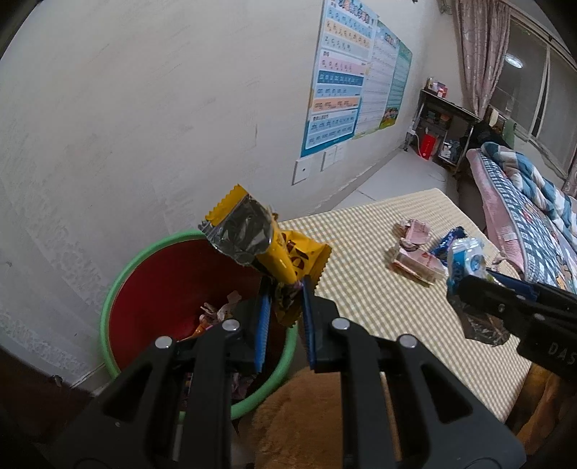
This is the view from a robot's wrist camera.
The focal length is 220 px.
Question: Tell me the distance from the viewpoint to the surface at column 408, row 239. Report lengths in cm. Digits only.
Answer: 36.9

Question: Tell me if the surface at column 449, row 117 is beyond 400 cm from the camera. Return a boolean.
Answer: false

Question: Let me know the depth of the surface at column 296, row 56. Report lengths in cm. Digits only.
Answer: 42.7

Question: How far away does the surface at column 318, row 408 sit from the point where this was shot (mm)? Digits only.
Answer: 128

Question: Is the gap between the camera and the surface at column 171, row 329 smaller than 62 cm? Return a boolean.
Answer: true

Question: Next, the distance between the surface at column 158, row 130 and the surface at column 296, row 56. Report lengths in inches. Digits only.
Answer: 14.6

